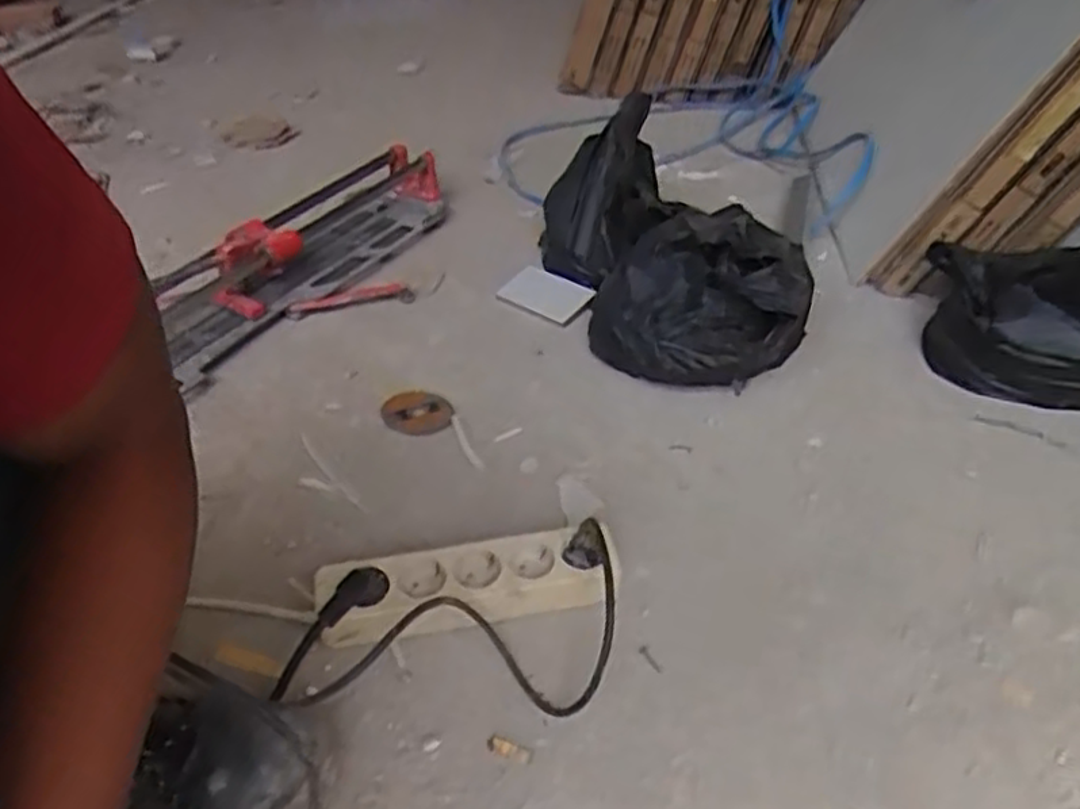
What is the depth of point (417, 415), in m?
0.905
